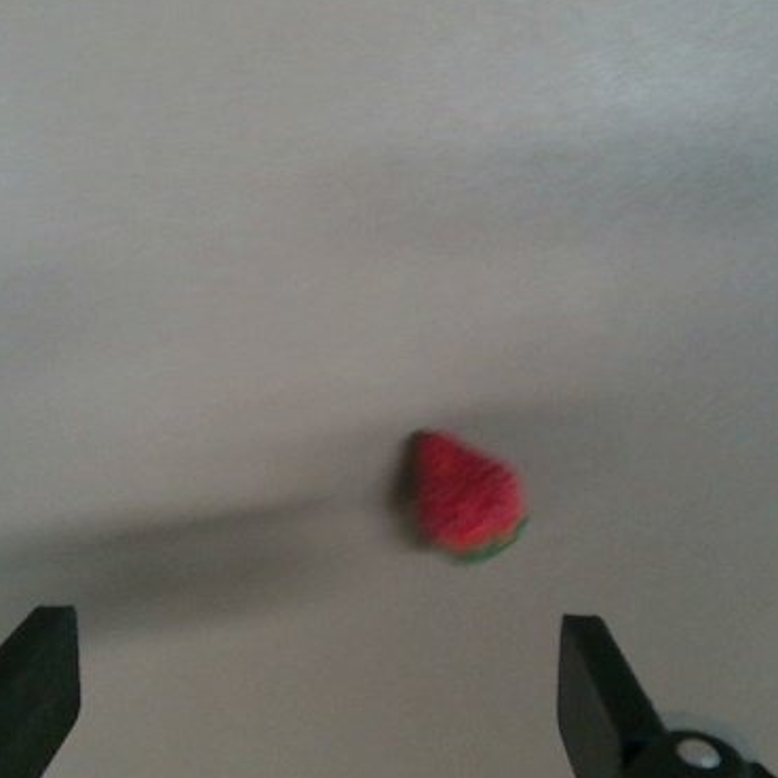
how far forward along the gripper's pointing direction is the small red strawberry relative to the finger tips
I need it in mm. Answer in JSON. Answer: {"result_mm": 71}
Which way is the small red strawberry from the fingertips, left or right, and how far, in mm? Answer in JSON. Use signs: + is right. Answer: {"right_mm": 39}
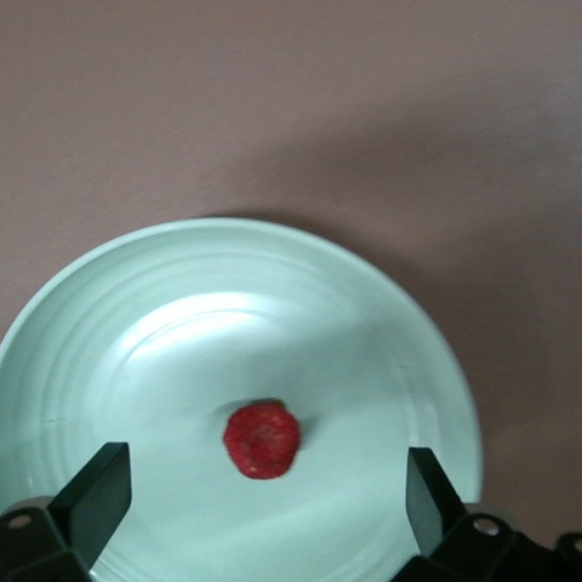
how far forward along the gripper's pointing direction is the pale mint-green plate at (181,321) relative to the finger tips
I need it in mm. Answer in JSON. Answer: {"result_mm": 36}
Which way is the small red strawberry from the fingertips, left or right, and how far, in mm? Answer in JSON. Positive means right. Answer: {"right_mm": -4}
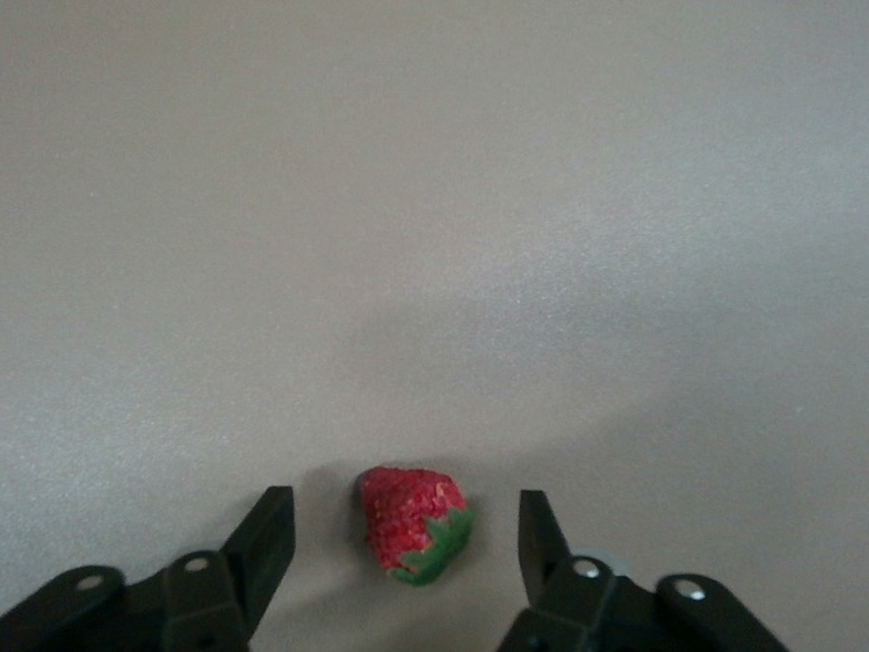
Which way is the small red strawberry from the fingertips, left or right, and how far, in mm? Answer in JSON. Positive means right. Answer: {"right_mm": 6}
